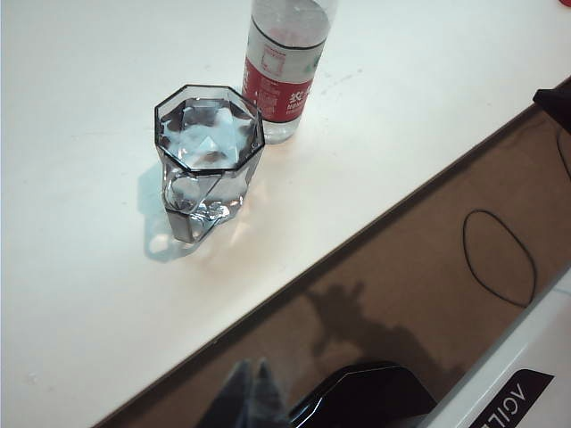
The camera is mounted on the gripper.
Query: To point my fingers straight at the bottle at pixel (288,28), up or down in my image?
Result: up
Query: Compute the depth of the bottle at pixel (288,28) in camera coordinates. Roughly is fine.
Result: 30cm
